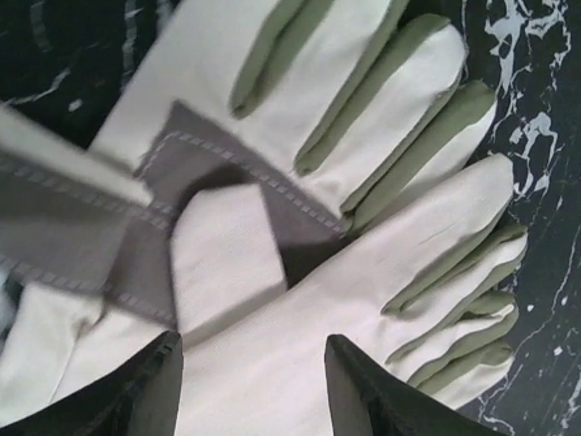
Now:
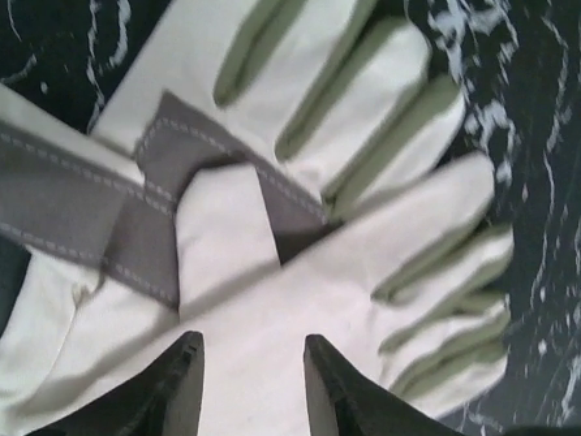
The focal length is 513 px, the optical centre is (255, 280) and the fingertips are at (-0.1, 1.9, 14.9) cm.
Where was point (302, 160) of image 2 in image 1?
[323, 173]
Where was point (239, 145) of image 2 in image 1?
[254, 158]
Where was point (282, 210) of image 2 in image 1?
[299, 226]
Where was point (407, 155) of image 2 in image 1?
[432, 164]
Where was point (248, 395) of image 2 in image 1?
[253, 414]
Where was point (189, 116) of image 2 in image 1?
[201, 128]
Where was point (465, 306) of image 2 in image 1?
[475, 309]
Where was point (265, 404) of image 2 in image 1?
[269, 421]
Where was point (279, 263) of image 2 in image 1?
[285, 286]
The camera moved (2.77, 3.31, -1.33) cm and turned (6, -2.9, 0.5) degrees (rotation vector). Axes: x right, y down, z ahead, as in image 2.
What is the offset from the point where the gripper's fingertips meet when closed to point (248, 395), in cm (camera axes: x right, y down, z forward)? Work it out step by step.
Match in image 1: (253, 414)
Lens distortion: small
With the camera's turn undone = (253, 414) rotated by (-6, 2.9, -0.5) degrees = (281, 473)
Shift in y = 473 - 395 = 78 px
Pixels from centre = 473 - 280 = 193 px
Depth = (focal length · move down - pixels from centre · move ahead) / shift = (513 · 3.31 - 193 · (-1.33)) / 78 = (1698.03 - (-256.69)) / 78 = 1954.72 / 78 = 25.1 cm
Right of the camera = (x - centre x) · depth / focal length = (248 - 255) · 25.1 / 513 = -0.3 cm
Down from the camera = (y - centre y) · depth / focal length = (395 - 280) · 25.1 / 513 = 5.6 cm
From the fingertips = (right, down, depth) - fingertips = (-0.3, 5.6, 25.1) - (-0.1, 1.9, 14.9) = (-0.2, 3.7, 10.2) cm
Between the fingers? no
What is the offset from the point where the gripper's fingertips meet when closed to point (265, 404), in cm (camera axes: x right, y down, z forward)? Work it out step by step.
Match in image 1: (269, 421)
Lens distortion: small
With the camera's turn undone = (269, 421) rotated by (-6, 2.9, -0.5) degrees = (298, 481)
Shift in y = 481 - 404 = 77 px
Pixels from centre = 481 - 280 = 201 px
Depth = (focal length · move down - pixels from centre · move ahead) / shift = (513 · 3.31 - 201 · (-1.33)) / 77 = (1698.03 - (-267.33)) / 77 = 1965.36 / 77 = 25.5 cm
Right of the camera = (x - centre x) · depth / focal length = (265 - 255) · 25.5 / 513 = 0.5 cm
Down from the camera = (y - centre y) · depth / focal length = (404 - 280) · 25.5 / 513 = 6.2 cm
From the fingertips = (right, down, depth) - fingertips = (0.5, 6.2, 25.5) - (-0.1, 1.9, 14.9) = (0.6, 4.3, 10.6) cm
Between the fingers? no
